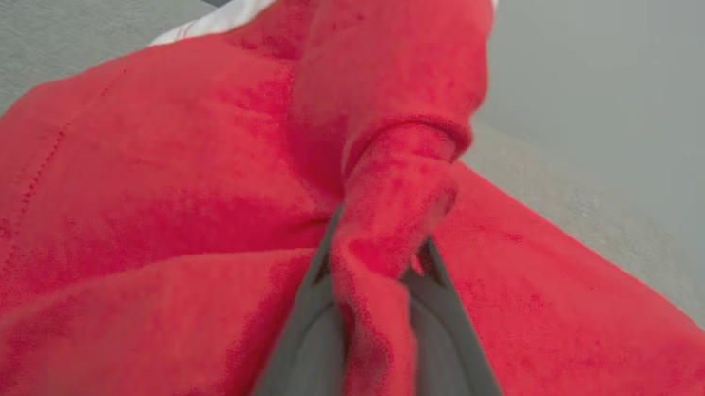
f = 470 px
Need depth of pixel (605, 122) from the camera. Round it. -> 54 centimeters
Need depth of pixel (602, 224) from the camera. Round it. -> 29 centimeters
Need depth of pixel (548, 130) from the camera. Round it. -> 58 centimeters
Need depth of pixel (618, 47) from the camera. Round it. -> 48 centimeters
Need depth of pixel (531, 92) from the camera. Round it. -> 55 centimeters
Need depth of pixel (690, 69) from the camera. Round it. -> 47 centimeters
